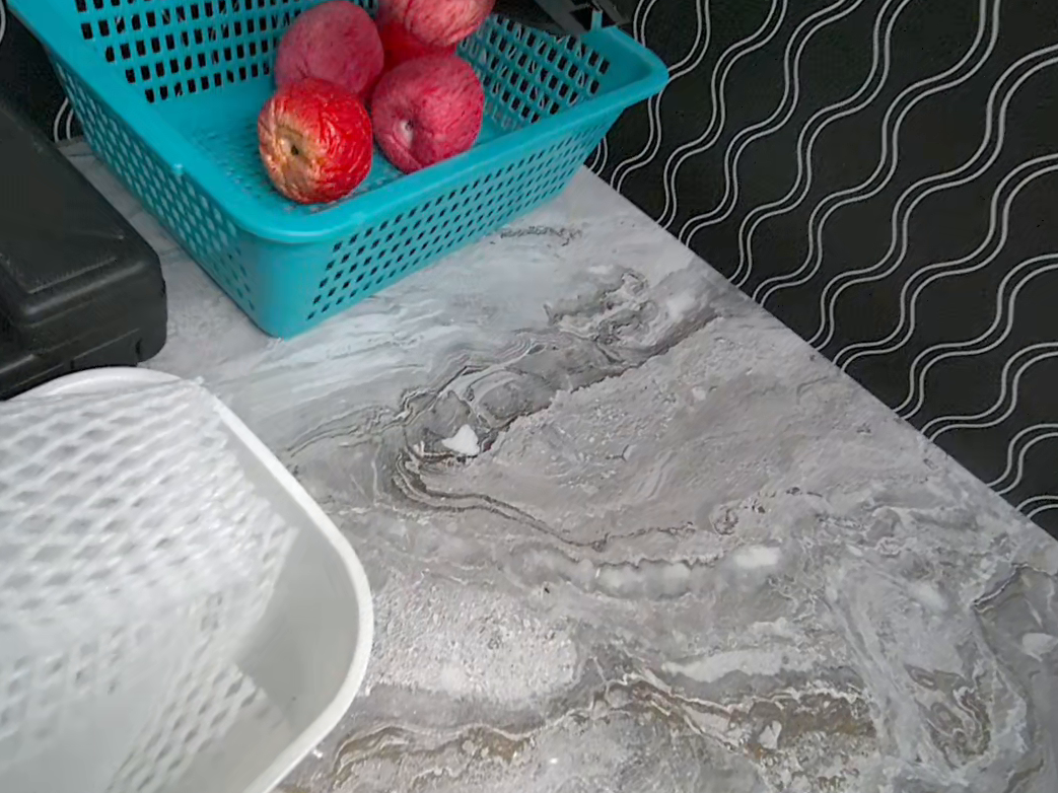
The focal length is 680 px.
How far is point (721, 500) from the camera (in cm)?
40.7
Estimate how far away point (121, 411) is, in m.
0.250
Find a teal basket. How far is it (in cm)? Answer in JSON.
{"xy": [158, 3], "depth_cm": 42.9}
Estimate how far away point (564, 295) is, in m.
0.477
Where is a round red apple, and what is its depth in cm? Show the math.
Pixel: (313, 126)
Edge pixels: (258, 146), (371, 134)
Apparent size = sqrt((371 - 258)**2 + (146 - 134)**2) = 114 px
Physical size ~ 7.1 cm
Distance from the camera = focal length * physical size / apparent size = 680 * 7.1 / 114 = 42.4 cm
